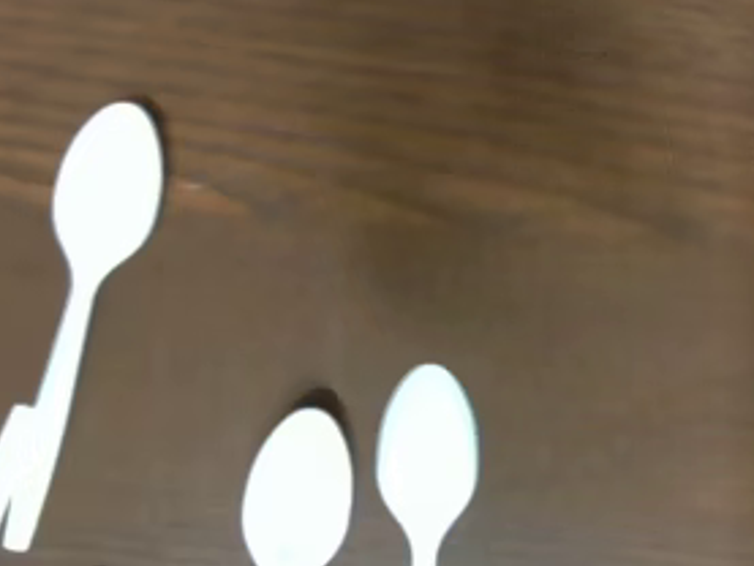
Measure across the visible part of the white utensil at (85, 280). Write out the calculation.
Physical span ≈ 17.1 cm
Edges: (18, 551), (129, 104)
Span in pixels = √((129 - 18)² + (551 - 104)²) = 461 px
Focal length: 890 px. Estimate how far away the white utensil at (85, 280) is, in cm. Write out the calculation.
Depth = focal length × physical span / span in pixels = 890 × 17.1 / 461 = 33.0 cm
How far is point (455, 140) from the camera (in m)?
0.36
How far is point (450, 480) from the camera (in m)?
0.33
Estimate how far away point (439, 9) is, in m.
0.36
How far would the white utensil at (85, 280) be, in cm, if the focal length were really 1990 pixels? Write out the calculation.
Depth = focal length × physical span / span in pixels = 1990 × 17.1 / 461 = 73.8 cm
